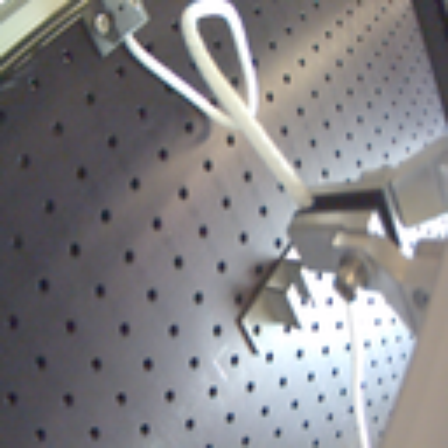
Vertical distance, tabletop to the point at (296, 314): 2.8 centimeters.
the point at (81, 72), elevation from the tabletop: 0.0 centimeters.
